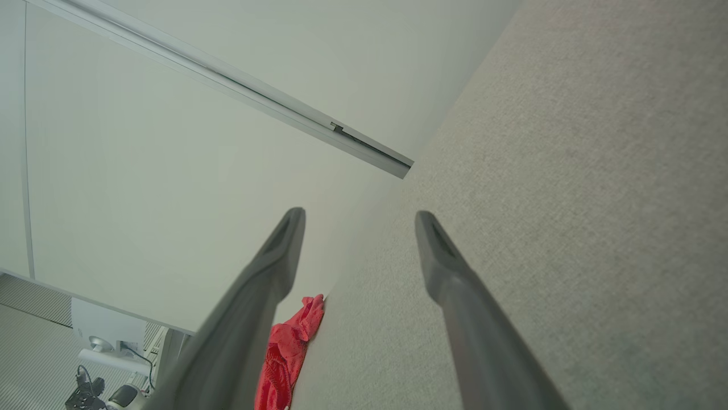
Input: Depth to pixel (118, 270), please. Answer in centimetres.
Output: 97.4 cm or so.
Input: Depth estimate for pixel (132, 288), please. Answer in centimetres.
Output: It's about 101.9 cm away.
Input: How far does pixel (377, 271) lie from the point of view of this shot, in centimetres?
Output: About 39.8 cm from the camera.
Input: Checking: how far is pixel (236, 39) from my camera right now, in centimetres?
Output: I'd say 61.7 cm.
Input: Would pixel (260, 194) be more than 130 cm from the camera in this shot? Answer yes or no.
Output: no
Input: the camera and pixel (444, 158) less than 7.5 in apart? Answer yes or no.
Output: no
